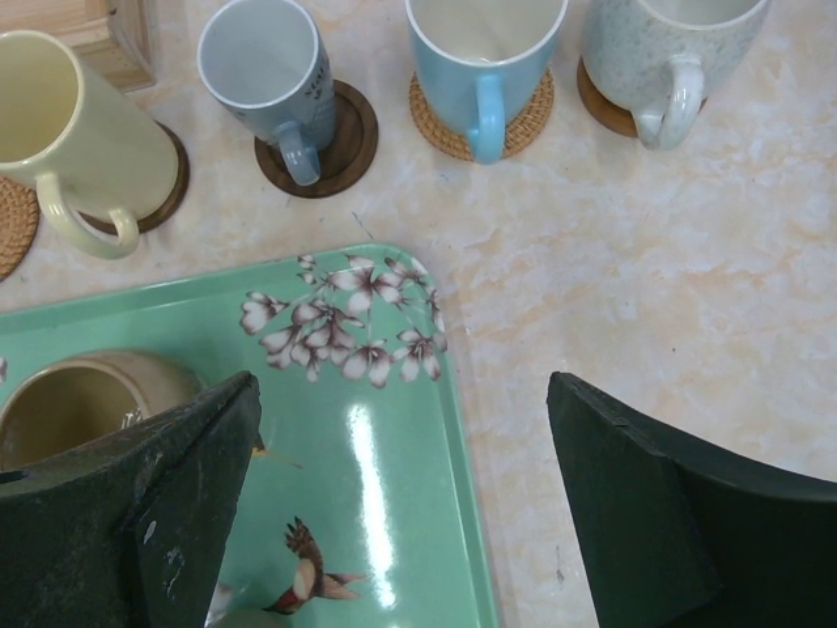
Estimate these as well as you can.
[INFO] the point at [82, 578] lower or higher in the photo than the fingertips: lower
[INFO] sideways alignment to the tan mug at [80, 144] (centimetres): 18.1 left
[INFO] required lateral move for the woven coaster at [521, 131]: right
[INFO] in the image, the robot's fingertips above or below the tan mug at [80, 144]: below
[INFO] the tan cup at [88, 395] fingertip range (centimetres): 23.4
